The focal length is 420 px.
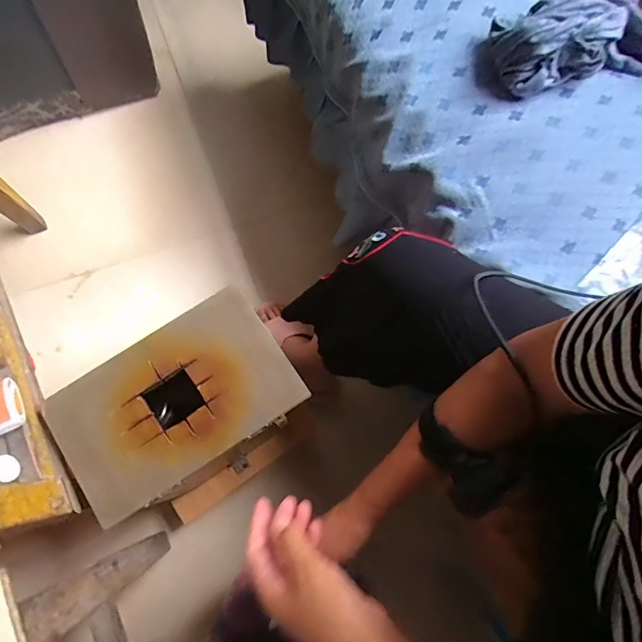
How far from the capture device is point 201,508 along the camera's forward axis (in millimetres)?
772

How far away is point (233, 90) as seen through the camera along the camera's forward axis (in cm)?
107.1

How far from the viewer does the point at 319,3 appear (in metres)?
0.727

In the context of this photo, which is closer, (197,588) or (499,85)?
(499,85)

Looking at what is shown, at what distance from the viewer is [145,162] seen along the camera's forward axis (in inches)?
47.06

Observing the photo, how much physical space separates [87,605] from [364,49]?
0.835 metres

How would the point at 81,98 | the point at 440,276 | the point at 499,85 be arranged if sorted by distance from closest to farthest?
the point at 440,276
the point at 499,85
the point at 81,98

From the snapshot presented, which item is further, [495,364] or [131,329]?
[131,329]

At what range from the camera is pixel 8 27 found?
92.2 centimetres

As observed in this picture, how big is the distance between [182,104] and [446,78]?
802mm

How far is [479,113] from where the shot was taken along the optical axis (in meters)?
0.595

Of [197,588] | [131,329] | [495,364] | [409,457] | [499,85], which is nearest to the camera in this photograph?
[495,364]

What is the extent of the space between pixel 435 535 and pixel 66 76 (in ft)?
4.393

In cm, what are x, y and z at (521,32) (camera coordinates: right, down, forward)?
(25.1, -35.8, 57.2)

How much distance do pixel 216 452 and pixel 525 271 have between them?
48.7 cm

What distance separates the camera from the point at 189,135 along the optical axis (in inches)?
45.84

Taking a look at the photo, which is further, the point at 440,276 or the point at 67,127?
the point at 67,127

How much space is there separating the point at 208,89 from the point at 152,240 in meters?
0.421

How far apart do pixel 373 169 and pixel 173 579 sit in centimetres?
82.9

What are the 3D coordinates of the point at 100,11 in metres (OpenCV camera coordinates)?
(-0.473, -0.651, 0.951)

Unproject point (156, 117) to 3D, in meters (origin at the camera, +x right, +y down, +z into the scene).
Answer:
(-0.437, -0.529, 1.151)

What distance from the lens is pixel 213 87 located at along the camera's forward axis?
41.84 inches

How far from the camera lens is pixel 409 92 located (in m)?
0.625
